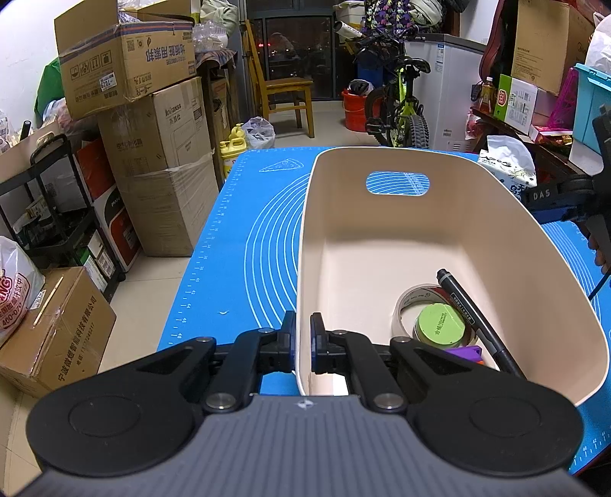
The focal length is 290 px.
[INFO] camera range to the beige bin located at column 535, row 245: 187 millimeters
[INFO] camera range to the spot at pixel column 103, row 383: 55 millimeters
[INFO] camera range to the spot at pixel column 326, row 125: 2196 millimeters
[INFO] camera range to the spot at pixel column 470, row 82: 1105 millimeters
